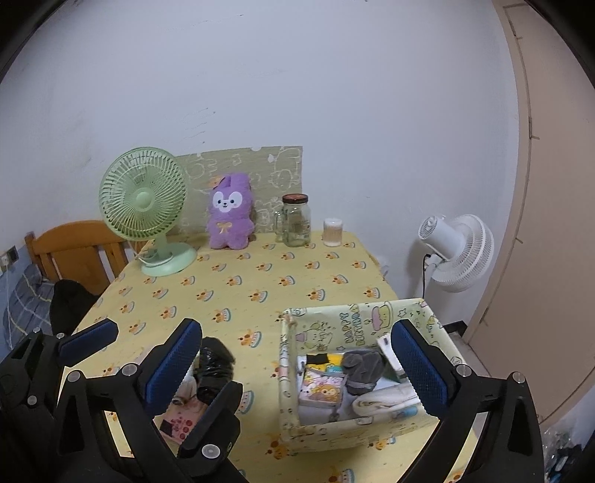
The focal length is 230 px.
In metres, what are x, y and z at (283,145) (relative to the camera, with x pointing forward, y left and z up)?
(0.621, 0.036, 0.328)

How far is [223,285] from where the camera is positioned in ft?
1.575

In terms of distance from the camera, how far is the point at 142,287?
18.33 inches

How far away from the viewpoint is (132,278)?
496 mm

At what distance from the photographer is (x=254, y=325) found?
0.376 meters

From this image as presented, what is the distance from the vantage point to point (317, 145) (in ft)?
2.066

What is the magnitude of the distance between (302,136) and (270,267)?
39.5cm

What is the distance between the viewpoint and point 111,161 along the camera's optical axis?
1.811 ft

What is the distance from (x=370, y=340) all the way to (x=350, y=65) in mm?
736

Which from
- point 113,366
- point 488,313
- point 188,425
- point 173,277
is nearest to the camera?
point 188,425

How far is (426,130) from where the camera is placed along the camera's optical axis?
612mm

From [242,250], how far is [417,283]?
75.5cm

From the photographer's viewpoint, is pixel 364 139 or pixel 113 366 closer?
pixel 113 366

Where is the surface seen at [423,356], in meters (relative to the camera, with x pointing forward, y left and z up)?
(0.075, -0.051, -0.040)

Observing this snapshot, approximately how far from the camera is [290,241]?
642 mm

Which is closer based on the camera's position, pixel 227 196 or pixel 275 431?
pixel 275 431

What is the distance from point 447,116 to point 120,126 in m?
1.143

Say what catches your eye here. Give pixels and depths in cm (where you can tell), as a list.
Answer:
- black plastic bag roll (215, 362): 26.9 cm
- glass jar (296, 219)
- patterned fabric box (356, 319): 27.6 cm
- purple plush rabbit (230, 213): 60.0 cm
- green desk fan (143, 202): 38.6 cm
